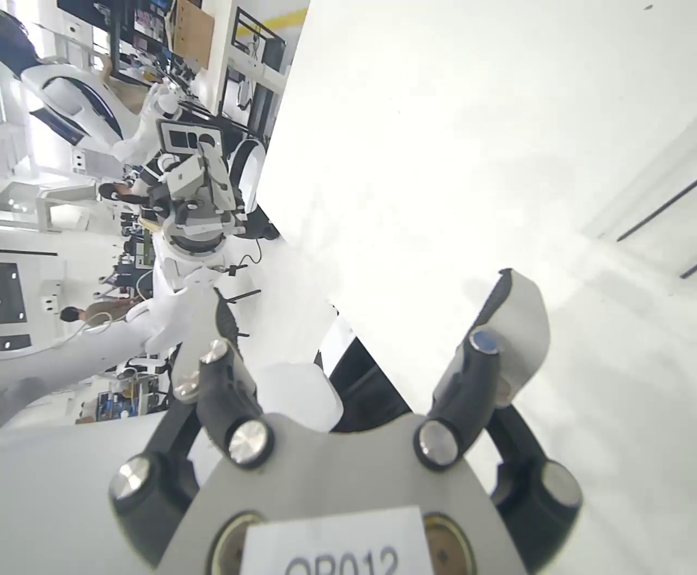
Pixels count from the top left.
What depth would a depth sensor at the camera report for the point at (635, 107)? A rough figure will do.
16 centimeters

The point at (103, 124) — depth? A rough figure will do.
115 centimeters

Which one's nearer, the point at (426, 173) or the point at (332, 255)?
the point at (426, 173)

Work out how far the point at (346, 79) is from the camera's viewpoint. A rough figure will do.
38 centimeters

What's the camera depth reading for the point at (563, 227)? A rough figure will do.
19 centimeters

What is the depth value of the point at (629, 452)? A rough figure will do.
15 centimeters

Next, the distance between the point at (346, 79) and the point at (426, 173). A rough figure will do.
24 centimeters

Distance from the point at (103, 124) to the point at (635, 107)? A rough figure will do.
181 centimeters

